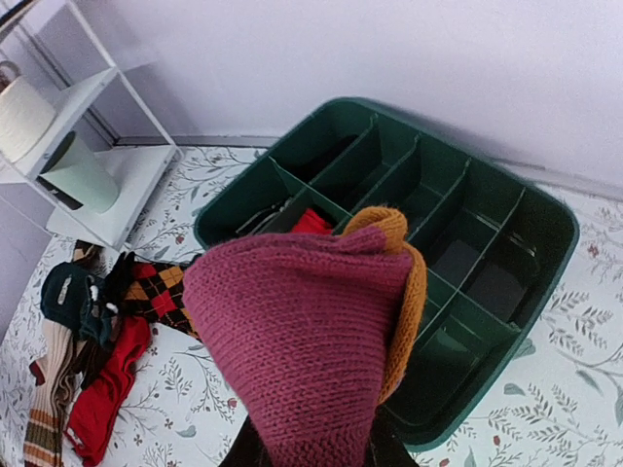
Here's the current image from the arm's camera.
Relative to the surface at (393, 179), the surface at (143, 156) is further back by 20.2 centimetres.
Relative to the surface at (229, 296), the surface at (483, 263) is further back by 20.2 centimetres.
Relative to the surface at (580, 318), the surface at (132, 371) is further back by 10.8 centimetres.
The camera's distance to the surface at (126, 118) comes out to 61.8 centimetres.
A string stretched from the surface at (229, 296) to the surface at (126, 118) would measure 72.1 centimetres.
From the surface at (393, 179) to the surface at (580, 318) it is 23.9 centimetres.
